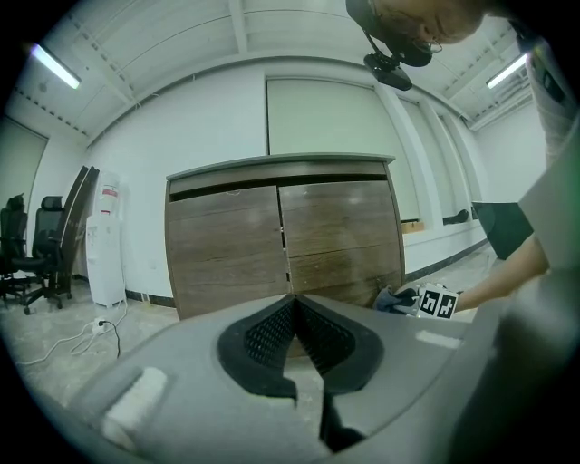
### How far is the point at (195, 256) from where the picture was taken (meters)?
0.348 meters from the camera.

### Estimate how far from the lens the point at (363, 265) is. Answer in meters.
Maybe 0.361 meters.

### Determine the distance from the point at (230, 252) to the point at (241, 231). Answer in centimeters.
6.6 centimeters or so.

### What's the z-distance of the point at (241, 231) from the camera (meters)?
The point at (241, 231) sits about 0.361 meters away.

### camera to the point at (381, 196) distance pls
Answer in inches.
It's roughly 14.9 inches from the lens.

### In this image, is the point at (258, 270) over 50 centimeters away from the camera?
no

